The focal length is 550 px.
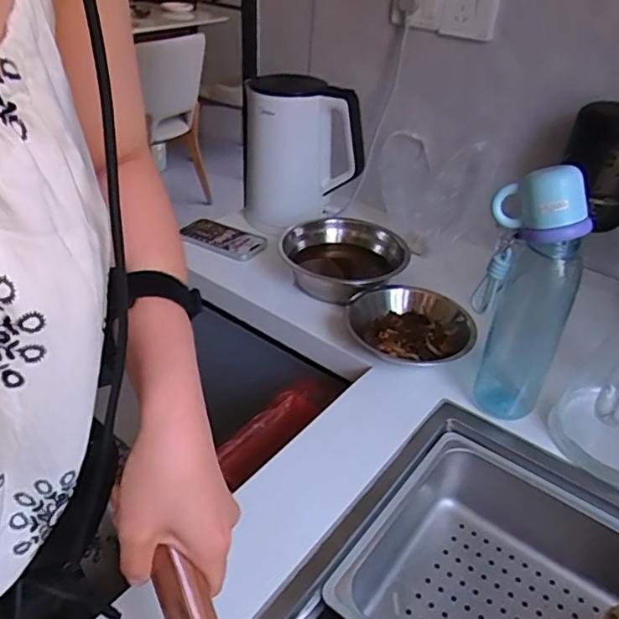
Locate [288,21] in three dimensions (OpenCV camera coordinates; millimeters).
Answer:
(-39, -540, 1037)

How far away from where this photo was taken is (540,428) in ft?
2.079

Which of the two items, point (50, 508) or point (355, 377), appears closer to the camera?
point (50, 508)

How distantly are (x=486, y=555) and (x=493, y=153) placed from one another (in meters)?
0.591

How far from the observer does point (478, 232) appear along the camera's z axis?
0.910m

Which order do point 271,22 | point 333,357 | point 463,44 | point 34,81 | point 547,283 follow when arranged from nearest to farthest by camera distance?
point 34,81
point 547,283
point 333,357
point 463,44
point 271,22

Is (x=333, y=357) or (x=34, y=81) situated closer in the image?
(x=34, y=81)

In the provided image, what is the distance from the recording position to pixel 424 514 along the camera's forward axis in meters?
0.660

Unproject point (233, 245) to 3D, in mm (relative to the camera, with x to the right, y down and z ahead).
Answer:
(-126, -107, 921)

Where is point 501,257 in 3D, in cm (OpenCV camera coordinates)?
(19.9, -5.4, 57.5)

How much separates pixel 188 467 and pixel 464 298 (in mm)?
626

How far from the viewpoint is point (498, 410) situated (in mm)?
658

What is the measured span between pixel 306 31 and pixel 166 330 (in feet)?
2.773

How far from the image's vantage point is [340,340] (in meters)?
0.739

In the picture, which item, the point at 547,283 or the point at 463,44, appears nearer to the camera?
the point at 547,283

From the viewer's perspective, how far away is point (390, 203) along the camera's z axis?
97.4cm

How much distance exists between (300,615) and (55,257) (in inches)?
14.79

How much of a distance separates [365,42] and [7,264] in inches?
34.03

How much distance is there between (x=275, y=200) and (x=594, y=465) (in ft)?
2.057

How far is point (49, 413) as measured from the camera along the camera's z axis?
31.2 centimetres

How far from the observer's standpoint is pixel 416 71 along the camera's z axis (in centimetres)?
91.8

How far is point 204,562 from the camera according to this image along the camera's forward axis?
1.168ft

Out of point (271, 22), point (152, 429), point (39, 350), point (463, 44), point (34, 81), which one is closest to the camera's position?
point (34, 81)
